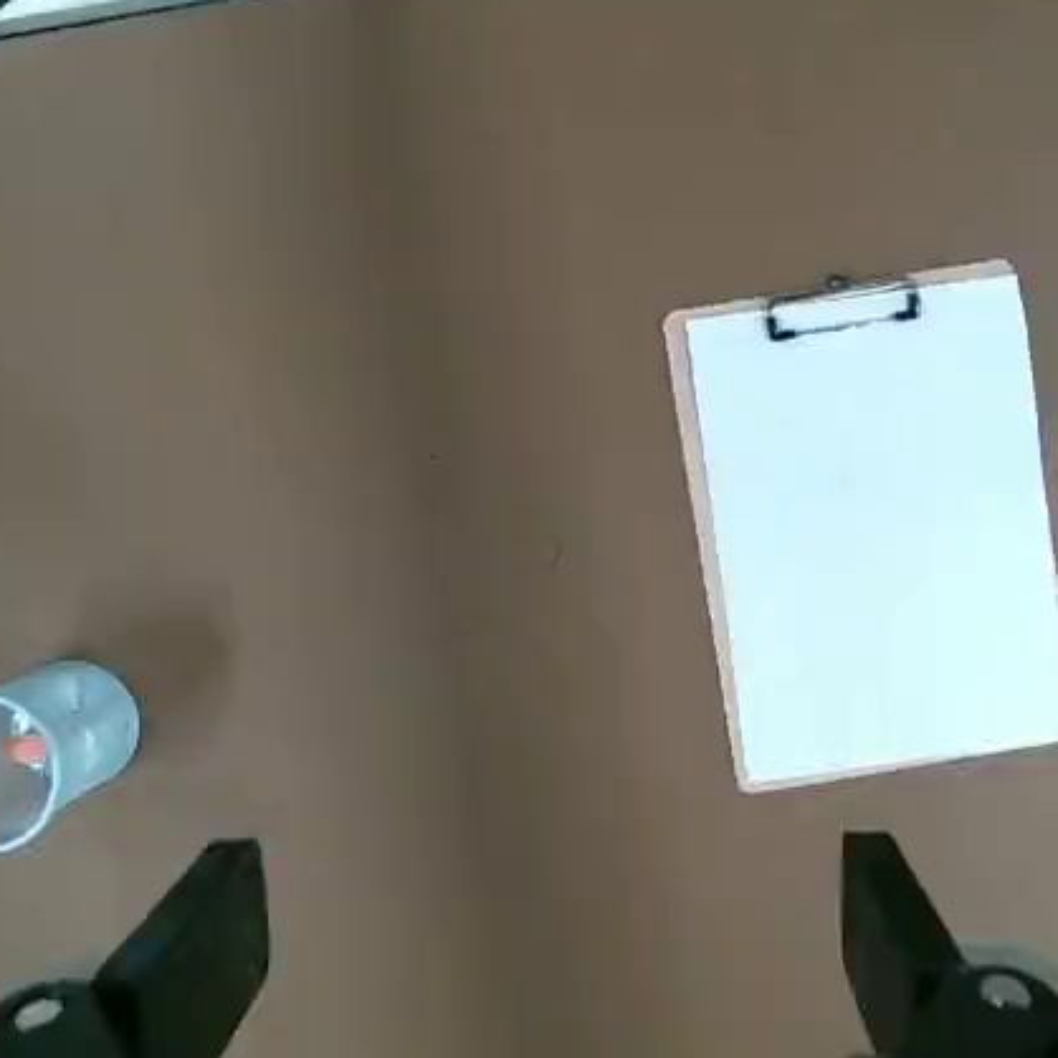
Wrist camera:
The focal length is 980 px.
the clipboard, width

Approximately 221 millimeters.

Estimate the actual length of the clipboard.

Roughly 315 millimeters at its longest.

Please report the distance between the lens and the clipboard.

618 millimeters.

